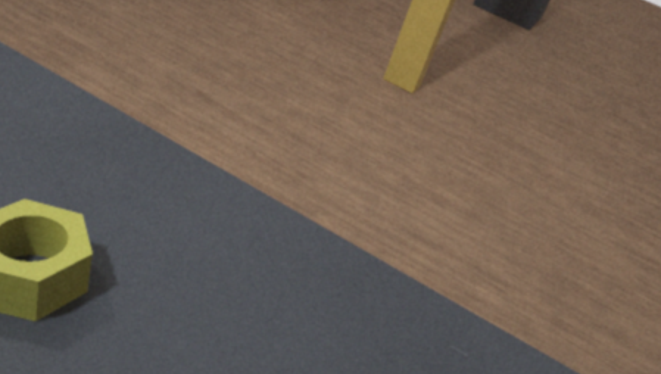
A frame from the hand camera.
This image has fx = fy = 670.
deeper object, the surface at column 535, row 243 vs the nut at column 28, row 280	The surface at column 535, row 243.
deeper object, the surface at column 248, row 18 vs the surface at column 445, row 258	The surface at column 248, row 18.
deeper object, the surface at column 334, row 243 vs the surface at column 147, row 351	The surface at column 334, row 243.
deeper object, the surface at column 50, row 364 vs the surface at column 589, row 308	The surface at column 589, row 308.
